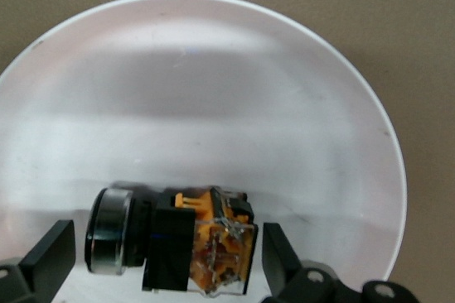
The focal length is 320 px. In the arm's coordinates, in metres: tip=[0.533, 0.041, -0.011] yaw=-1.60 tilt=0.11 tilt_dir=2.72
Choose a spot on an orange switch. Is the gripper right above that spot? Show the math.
Orange switch: pixel (174, 245)
Spot straight below the gripper: (171, 230)
Offset right in the picture ~ 0.006 m
Offset up in the picture ~ 0.017 m (as if seen from straight overhead; perspective puts the point's pixel below the landing spot)
Picture right, in the arm's axes = (cos(yaw), sin(yaw)) = (cos(-1.60), sin(-1.60)) = (-0.029, -1.000)
Picture up, in the arm's axes = (-sin(yaw), cos(yaw)) = (1.000, -0.029)
Move = offset right * picture right + offset up * picture up = 0.006 * (-0.029, -1.000) + 0.017 * (1.000, -0.029) = (0.017, -0.006) m
New position = tip + move = (0.533, 0.041) + (0.017, -0.006) = (0.550, 0.035) m
Distance to move = sqrt(0.017**2 + (-0.006)**2) = 0.018 m
Lined up (within 0.02 m)? 0.018 < 0.02, so yes
